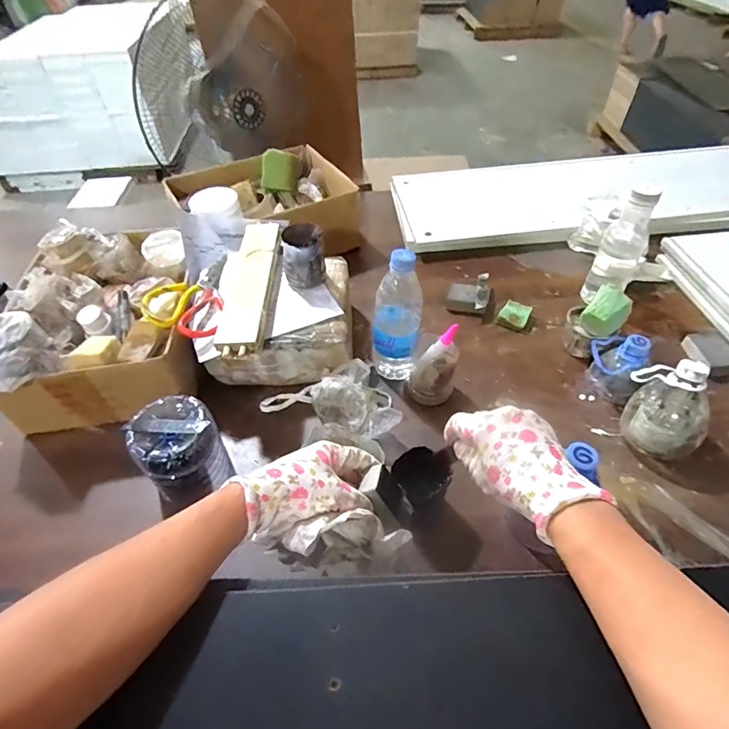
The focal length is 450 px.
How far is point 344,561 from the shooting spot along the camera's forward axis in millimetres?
384

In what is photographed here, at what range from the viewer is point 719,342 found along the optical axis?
2.286 ft

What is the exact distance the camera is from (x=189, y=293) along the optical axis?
2.170 feet

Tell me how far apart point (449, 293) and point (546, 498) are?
20.83 inches

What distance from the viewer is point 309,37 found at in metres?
1.461

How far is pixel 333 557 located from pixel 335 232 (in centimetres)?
64.8

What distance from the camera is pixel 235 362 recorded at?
648mm

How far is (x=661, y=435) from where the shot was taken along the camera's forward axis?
0.563 metres

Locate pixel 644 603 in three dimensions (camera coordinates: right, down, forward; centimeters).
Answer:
(16.7, 14.2, 27.0)

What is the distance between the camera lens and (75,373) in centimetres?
57.2

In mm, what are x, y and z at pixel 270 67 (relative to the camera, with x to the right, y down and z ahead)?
(-227, -715, 1090)

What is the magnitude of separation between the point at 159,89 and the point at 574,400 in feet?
3.835

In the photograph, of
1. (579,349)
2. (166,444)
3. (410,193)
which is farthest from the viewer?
(410,193)

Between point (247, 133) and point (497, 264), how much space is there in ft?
2.347

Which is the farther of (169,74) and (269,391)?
(169,74)

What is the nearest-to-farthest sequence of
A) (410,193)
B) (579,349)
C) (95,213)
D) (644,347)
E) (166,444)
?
1. (166,444)
2. (644,347)
3. (579,349)
4. (410,193)
5. (95,213)

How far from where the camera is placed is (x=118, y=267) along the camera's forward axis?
73.9 cm

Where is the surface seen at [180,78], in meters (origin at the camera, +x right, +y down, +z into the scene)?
(-0.458, -0.712, 1.128)

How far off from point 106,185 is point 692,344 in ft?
8.375

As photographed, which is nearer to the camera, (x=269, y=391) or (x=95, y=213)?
(x=269, y=391)

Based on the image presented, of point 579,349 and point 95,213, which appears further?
point 95,213

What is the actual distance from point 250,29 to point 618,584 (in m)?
1.288

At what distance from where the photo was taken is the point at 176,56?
1.081 m
